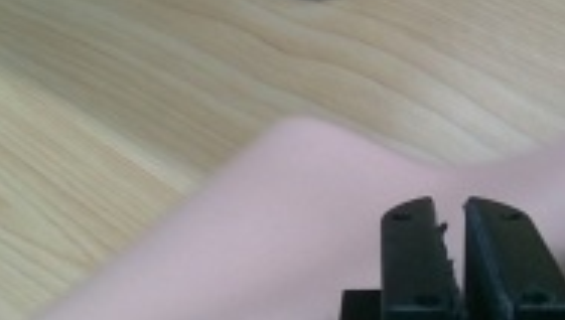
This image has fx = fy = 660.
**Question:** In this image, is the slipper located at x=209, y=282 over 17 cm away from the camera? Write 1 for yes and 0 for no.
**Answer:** 1

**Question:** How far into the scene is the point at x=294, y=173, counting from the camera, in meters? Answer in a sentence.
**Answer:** From the lens, the point at x=294, y=173 is about 0.24 m away.

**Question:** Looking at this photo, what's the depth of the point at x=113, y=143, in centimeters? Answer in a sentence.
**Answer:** The distance from the camera to the point at x=113, y=143 is 26 cm.

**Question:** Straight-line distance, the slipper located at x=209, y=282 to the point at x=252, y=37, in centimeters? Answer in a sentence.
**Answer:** The distance separating the slipper located at x=209, y=282 and the point at x=252, y=37 is roughly 10 cm.

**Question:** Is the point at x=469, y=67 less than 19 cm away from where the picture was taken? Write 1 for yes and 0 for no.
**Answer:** 0

